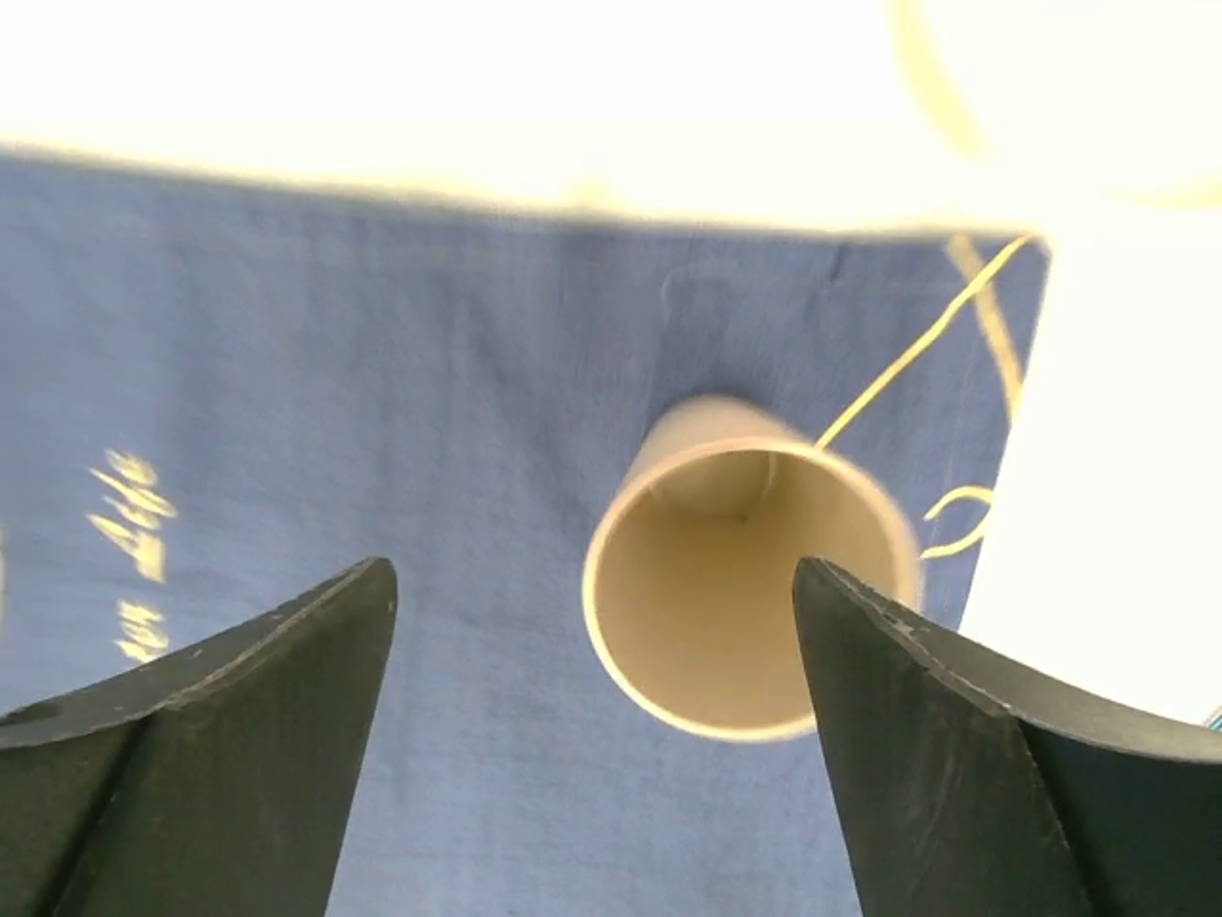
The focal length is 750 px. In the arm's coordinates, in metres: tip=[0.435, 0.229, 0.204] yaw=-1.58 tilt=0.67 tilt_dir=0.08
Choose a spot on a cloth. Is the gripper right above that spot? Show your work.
Cloth: at (264, 390)
Going straight down, the gripper lands at: (606, 505)
Error right in the image ~ -0.152 m
Error up in the image ~ 0.015 m
Image right, in the arm's axes = (cos(yaw), sin(yaw)) = (cos(-1.58), sin(-1.58)) = (-0.009, -1.000)
Image up, in the arm's axes = (-sin(yaw), cos(yaw)) = (1.000, -0.009)
Move = error right * image right + error up * image up = -0.152 * (-0.009, -1.000) + 0.015 * (1.000, -0.009) = (0.016, 0.152) m
Goal = tip + move = (0.435, 0.229) + (0.016, 0.152) = (0.451, 0.381) m
Length of the move = sqrt(0.016**2 + 0.152**2) = 0.153 m
Lined up (within 0.02 m)? 0.153 >= 0.02, so no
